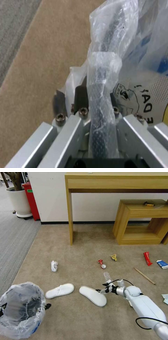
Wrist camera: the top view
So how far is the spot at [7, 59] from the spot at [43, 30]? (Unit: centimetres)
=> 16.9
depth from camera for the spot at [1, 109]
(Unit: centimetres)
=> 36.2
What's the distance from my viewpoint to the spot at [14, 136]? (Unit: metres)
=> 0.345
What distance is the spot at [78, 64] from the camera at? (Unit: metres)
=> 0.476
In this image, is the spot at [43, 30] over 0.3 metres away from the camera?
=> yep
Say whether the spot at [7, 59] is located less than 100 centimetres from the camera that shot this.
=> yep
